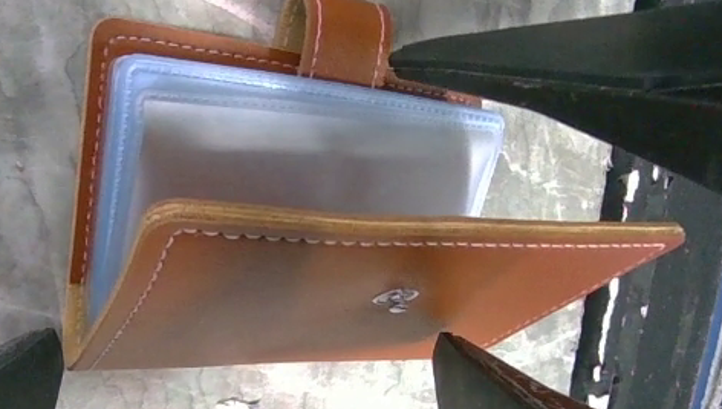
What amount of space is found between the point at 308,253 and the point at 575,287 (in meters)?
0.068

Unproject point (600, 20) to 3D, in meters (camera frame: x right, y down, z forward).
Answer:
(0.050, -0.038, 0.152)

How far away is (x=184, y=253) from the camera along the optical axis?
91 mm

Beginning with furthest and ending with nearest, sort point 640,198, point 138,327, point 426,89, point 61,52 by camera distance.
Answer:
point 640,198 → point 426,89 → point 61,52 → point 138,327

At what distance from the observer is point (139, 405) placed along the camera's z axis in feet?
0.516

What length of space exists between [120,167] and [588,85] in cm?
8.5

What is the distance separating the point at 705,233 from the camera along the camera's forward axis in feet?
0.852

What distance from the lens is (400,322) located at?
0.450 ft

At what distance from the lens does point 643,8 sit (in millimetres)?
218

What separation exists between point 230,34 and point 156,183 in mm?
46

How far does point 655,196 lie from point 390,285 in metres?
0.155

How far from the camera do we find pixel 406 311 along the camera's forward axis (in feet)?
0.431

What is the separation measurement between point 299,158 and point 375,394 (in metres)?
0.090

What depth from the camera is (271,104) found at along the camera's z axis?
0.435 feet

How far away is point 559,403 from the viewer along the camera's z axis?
0.103 m

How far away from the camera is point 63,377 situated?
0.145 m

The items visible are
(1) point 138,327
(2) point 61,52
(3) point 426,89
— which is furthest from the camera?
(3) point 426,89

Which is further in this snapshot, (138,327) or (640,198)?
(640,198)

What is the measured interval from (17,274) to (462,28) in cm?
12.8

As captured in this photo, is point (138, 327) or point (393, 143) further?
point (393, 143)

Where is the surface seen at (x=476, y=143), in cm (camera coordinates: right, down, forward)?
(2.7, -1.4, 16.3)

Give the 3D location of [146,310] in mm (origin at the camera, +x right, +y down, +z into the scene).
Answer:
(-36, 18, 106)
